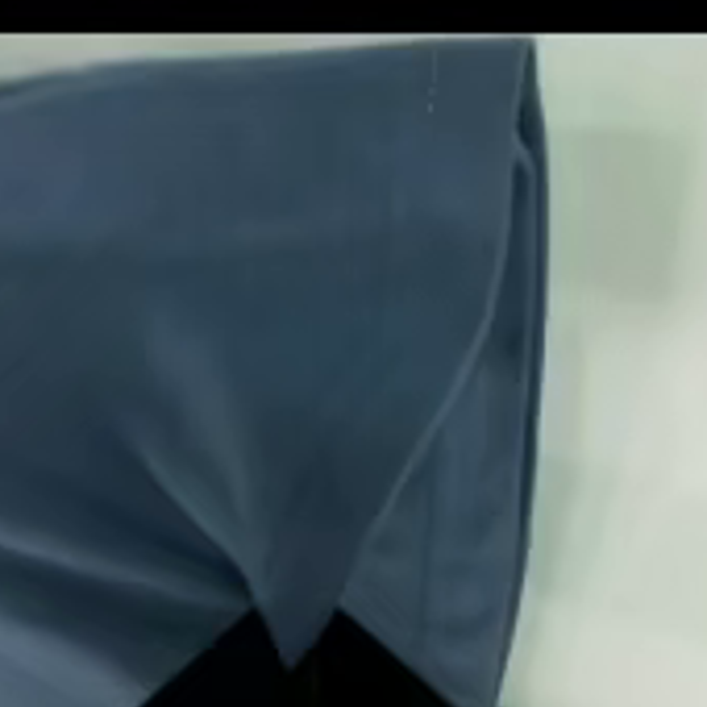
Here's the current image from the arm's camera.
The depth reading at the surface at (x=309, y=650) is 17.0 centimeters.
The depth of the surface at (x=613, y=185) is 20.0 centimeters.
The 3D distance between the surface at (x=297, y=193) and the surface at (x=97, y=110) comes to 5.2 centimeters.
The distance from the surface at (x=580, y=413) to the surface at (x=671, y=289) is 3.5 centimeters.
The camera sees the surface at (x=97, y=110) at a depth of 22.6 centimeters.
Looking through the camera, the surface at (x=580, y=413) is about 22.1 centimeters away.
